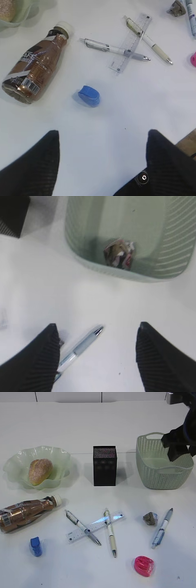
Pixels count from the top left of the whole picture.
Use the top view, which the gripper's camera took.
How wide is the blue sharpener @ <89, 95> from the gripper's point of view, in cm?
Something like 3.9cm.

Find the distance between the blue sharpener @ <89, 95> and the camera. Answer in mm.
Estimated at 331mm.

